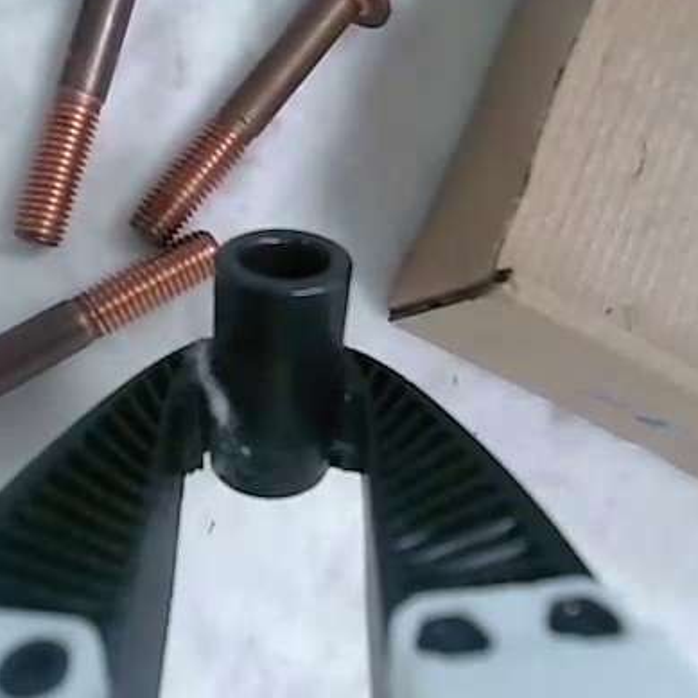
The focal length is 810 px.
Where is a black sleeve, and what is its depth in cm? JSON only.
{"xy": [280, 349], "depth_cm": 11.7}
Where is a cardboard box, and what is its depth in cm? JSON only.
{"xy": [697, 106], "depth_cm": 21.7}
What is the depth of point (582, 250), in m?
0.20
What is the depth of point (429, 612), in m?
0.08
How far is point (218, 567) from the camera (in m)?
0.17
